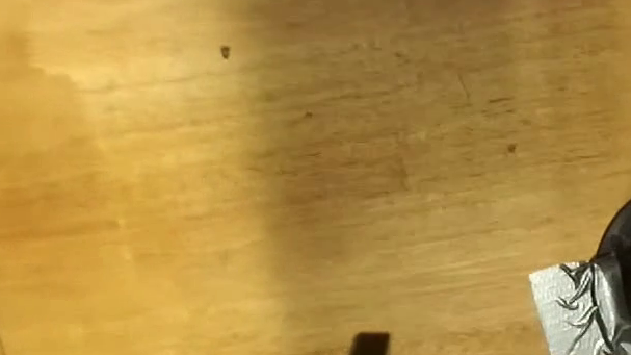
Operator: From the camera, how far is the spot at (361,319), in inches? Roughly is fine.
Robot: 15 inches
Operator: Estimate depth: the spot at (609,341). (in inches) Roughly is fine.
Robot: 15 inches
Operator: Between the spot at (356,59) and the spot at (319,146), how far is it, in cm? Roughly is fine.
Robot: 4 centimeters
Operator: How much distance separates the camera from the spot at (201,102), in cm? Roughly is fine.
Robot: 38 centimeters
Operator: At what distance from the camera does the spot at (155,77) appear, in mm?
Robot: 384 millimeters
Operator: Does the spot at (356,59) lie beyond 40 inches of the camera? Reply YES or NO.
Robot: NO
